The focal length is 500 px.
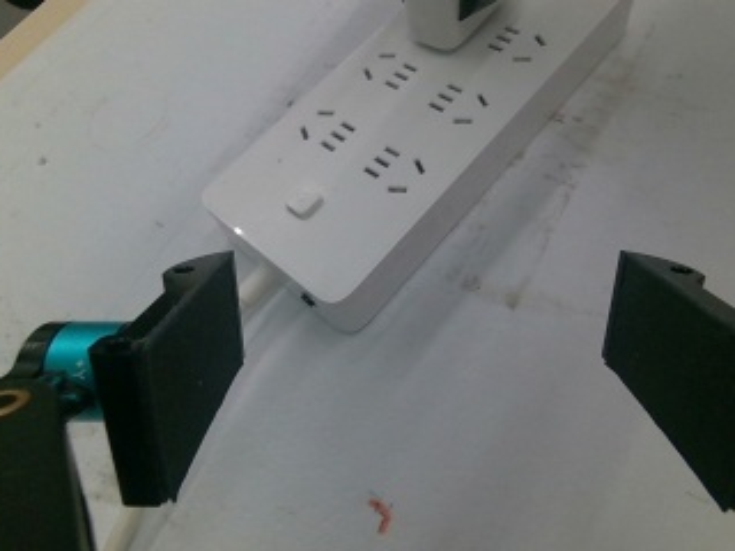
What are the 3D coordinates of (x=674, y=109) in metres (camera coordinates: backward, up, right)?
(-0.224, 0.076, 0.141)

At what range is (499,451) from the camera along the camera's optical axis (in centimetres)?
17.2

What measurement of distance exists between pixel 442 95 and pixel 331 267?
9.3 cm

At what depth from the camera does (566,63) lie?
0.214m

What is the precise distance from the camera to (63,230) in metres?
0.262

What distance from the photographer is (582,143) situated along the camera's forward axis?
22.4cm

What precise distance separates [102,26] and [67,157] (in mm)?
118

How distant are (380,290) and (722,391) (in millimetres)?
131

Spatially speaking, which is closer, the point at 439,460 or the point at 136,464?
the point at 136,464

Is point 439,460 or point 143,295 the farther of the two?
point 143,295

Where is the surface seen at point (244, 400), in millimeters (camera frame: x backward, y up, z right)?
(-199, -50, -49)

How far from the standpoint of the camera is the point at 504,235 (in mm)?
211

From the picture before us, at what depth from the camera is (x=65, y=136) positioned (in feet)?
0.977

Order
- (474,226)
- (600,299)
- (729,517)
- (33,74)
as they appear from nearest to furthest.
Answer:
(729,517) < (600,299) < (474,226) < (33,74)

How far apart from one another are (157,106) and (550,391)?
0.262 meters

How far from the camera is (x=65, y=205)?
10.65 inches

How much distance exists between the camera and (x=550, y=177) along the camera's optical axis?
0.720ft
